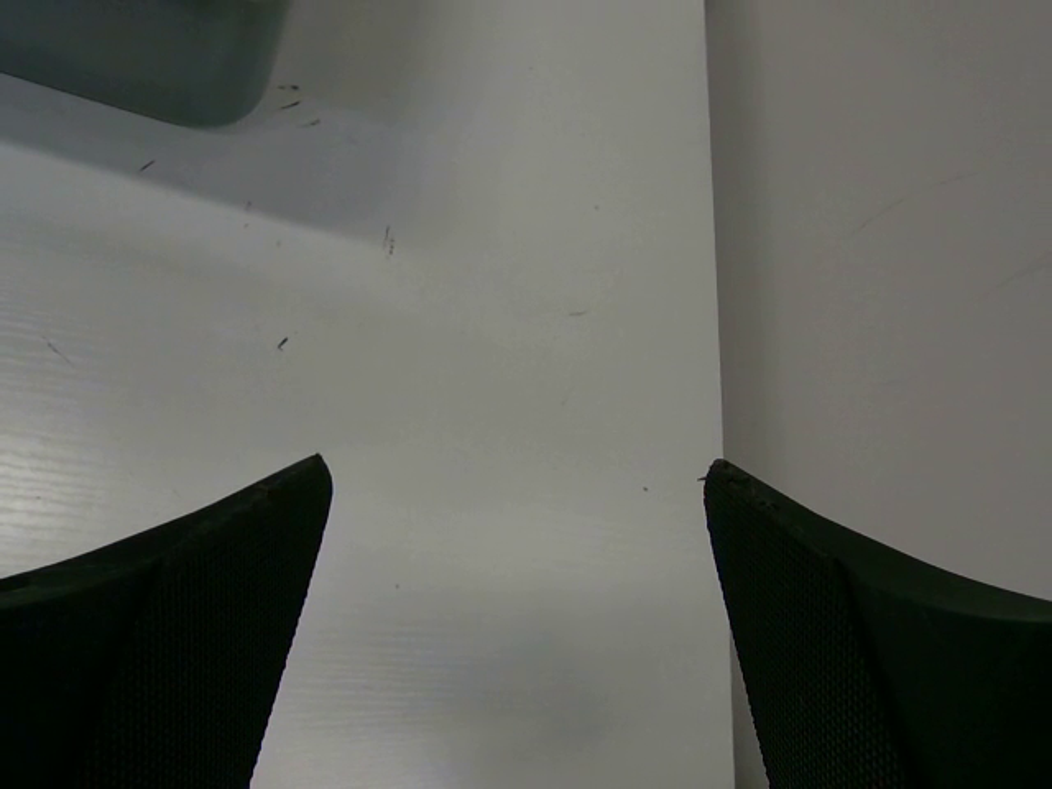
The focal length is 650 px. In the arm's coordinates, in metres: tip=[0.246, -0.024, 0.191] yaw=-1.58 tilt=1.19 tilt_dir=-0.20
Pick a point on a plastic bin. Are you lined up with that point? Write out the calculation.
Plastic bin: pixel (181, 61)
Going straight down, the gripper lands at: (365, 522)
Error right in the image ≈ -0.101 m
Error up in the image ≈ 0.176 m
Image right, in the arm's axes = (cos(yaw), sin(yaw)) = (cos(-1.58), sin(-1.58)) = (-0.009, -1.000)
Image up, in the arm's axes = (-sin(yaw), cos(yaw)) = (1.000, -0.009)
Move = error right · image right + error up · image up = -0.101 · (-0.009, -1.000) + 0.176 · (1.000, -0.009) = (0.177, 0.099) m
Goal = tip + move = (0.246, -0.024) + (0.177, 0.099) = (0.423, 0.075) m
Distance to move = √(0.177² + 0.099²) = 0.203 m
Lined up (within 0.02 m)? 0.203 ≥ 0.02, so no
